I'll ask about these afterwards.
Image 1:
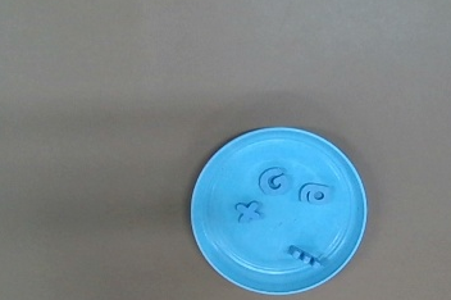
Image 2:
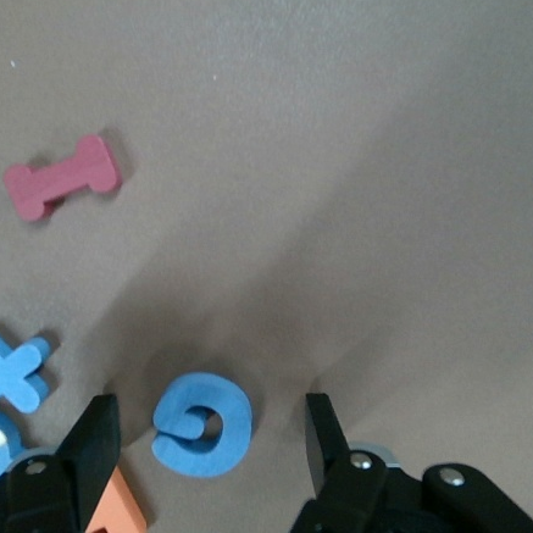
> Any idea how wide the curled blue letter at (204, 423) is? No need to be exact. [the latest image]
3 cm
